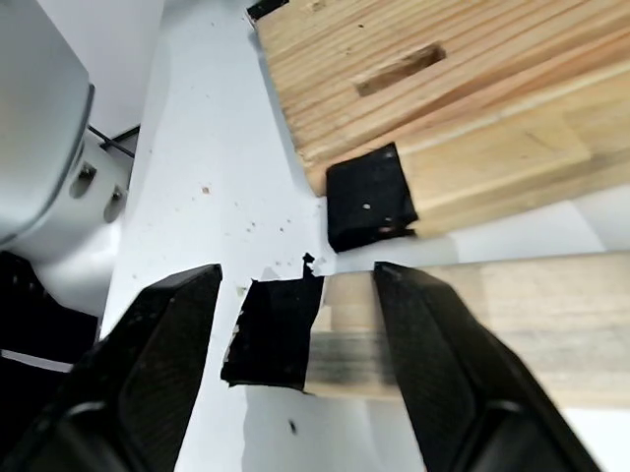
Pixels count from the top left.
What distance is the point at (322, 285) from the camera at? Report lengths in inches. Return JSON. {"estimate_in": 4.3}
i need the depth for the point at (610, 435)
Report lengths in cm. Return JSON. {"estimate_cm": 7.7}
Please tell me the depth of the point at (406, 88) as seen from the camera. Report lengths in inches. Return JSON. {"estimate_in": 5.1}
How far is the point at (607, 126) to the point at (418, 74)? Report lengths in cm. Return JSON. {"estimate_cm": 7.1}
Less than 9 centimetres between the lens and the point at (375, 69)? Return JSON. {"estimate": false}
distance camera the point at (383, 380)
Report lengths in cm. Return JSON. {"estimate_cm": 8.7}
